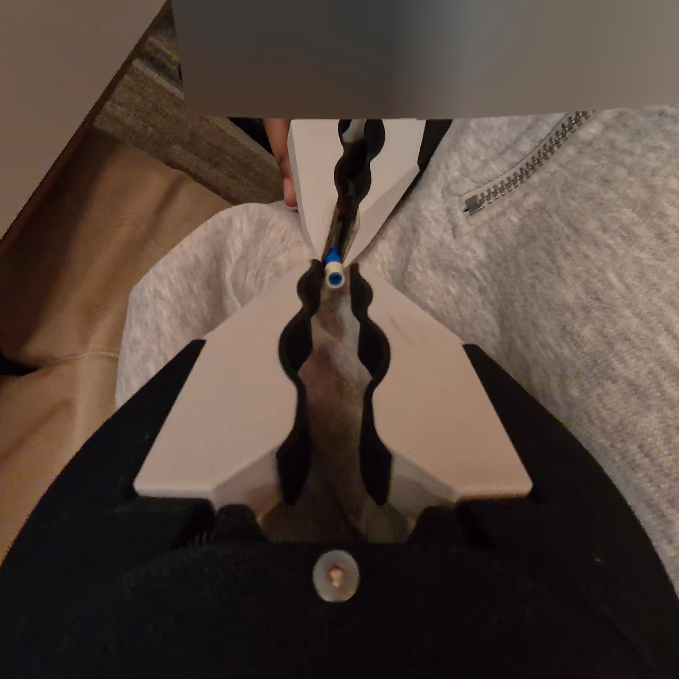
> From the camera, how far is the white bush at (x=335, y=278)?
(A) 16 cm (B) 24 cm
A
> Of the two, the point at (x=73, y=178) and the point at (x=364, y=181), which is closest to the camera?
(A) the point at (x=73, y=178) (B) the point at (x=364, y=181)
B
> How far is the point at (x=503, y=501) located from the white bush at (x=335, y=278)?
(A) 6 cm (B) 20 cm (C) 11 cm (D) 3 cm
C
> Depth reading at the point at (x=261, y=338)?
(A) 21 cm (B) 10 cm
B
